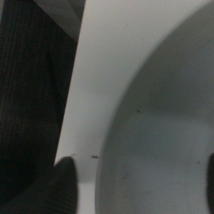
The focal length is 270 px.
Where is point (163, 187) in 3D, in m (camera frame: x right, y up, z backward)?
(0.030, -0.043, -0.141)

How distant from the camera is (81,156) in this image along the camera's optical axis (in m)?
0.14

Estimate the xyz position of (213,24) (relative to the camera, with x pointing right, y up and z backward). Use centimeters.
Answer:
(5.5, 4.3, -13.6)

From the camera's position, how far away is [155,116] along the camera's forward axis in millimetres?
139

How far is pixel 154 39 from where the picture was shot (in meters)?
0.14

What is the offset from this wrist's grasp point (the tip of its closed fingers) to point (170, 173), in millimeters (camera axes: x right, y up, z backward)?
(18, -6, -23)

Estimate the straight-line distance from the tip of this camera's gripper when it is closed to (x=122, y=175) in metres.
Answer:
0.03

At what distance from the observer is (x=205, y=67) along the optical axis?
13.7 cm

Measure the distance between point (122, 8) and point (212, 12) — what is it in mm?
46

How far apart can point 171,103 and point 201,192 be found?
2.02 inches

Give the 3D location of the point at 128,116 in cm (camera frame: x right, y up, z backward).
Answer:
(1.1, -0.5, -14.0)

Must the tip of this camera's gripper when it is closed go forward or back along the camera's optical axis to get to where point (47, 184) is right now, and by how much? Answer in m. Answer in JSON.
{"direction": "back", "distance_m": 0.025}

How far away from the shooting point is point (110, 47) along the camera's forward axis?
137mm

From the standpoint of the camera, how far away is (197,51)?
0.14m

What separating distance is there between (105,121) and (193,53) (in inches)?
2.28

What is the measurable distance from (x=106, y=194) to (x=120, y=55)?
0.07 meters

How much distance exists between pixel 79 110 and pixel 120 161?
0.03 meters

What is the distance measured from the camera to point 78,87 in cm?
13.9

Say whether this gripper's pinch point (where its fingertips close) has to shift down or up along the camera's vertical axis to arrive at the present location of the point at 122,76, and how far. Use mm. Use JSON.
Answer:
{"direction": "up", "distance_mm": 45}

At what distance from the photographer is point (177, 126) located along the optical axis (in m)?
0.14

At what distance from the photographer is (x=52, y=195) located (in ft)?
0.30

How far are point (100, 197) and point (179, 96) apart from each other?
0.07 metres
